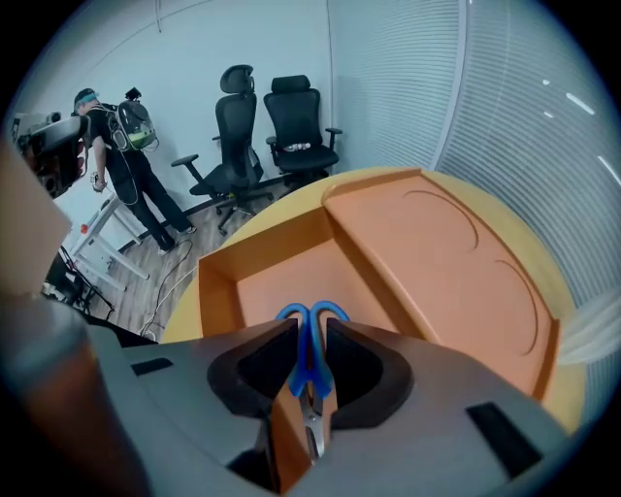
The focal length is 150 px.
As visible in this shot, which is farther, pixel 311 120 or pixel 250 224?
pixel 311 120

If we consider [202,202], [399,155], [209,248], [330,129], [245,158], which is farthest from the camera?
[202,202]

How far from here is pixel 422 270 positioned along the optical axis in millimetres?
84

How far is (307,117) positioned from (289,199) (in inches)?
56.70

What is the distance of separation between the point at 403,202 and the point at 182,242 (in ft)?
5.933

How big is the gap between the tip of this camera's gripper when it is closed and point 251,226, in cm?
16.0

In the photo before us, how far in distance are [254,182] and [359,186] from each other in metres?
1.157

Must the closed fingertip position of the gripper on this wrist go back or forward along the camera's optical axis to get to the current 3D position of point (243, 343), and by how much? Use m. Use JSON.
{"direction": "back", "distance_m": 0.044}

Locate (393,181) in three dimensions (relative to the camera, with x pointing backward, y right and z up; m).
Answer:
(-0.145, 0.094, 0.075)

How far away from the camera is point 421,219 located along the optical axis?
11.0cm

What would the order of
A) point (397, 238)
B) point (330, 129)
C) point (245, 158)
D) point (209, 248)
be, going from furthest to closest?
1. point (209, 248)
2. point (330, 129)
3. point (245, 158)
4. point (397, 238)

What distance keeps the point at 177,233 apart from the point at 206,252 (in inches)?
25.63

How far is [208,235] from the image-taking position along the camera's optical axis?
1.296 metres

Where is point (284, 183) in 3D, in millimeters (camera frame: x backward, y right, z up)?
(-1694, -315, 777)

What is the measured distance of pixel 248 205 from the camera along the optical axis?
51.89 inches

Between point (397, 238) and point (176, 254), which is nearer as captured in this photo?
point (397, 238)

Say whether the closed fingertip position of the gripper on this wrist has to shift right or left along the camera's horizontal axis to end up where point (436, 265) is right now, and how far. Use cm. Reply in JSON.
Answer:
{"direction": "right", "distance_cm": 9.5}

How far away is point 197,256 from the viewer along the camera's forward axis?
3.736 ft

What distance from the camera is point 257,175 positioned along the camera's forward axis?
1.089m

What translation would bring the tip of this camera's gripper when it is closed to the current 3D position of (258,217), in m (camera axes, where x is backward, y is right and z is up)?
(-0.120, -0.077, 0.101)

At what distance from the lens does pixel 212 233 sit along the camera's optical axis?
4.289 feet

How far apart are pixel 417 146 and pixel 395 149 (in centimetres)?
16.2

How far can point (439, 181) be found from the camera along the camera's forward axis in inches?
11.55

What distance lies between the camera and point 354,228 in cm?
11.1

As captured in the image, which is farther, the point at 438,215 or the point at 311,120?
the point at 311,120

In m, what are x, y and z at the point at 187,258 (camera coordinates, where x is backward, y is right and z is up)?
(-1.126, -1.137, -0.103)

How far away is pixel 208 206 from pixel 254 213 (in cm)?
82.6
